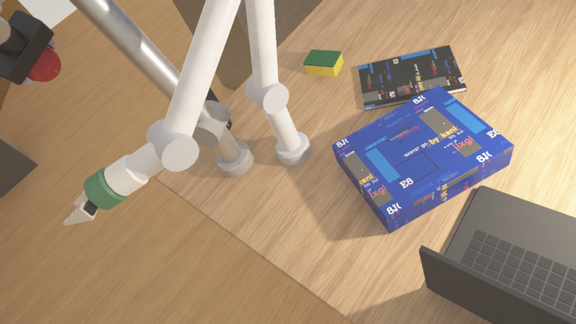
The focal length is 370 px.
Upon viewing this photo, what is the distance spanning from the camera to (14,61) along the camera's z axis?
66.3 cm

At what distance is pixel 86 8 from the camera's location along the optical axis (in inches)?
22.16

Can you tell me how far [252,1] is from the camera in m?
0.579

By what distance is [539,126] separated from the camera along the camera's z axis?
71.4cm

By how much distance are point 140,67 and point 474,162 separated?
1.998 ft

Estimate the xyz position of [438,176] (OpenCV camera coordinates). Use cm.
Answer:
(26.6, 2.5, 64.9)

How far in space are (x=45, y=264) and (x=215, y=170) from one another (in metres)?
1.795

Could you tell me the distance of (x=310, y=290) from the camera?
664 millimetres

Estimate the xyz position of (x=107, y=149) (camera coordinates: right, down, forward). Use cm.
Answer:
(-126.0, -8.7, 256.4)

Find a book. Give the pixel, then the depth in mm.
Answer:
[409,77], 876 mm

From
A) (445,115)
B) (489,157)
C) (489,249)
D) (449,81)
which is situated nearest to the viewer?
(489,249)

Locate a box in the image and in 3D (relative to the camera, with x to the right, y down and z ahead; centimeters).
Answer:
(420,157), at (24.6, -0.9, 68.2)

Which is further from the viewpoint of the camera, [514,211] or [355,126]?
[355,126]

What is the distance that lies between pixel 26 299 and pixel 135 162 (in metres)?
2.010

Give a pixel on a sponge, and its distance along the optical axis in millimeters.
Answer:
(323, 63), 956 millimeters

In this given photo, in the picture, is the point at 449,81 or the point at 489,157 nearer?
the point at 489,157

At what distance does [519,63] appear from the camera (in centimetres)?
81.7

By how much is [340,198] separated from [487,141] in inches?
11.44

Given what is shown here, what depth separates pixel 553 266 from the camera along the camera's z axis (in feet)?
1.840

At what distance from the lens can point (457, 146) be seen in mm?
673
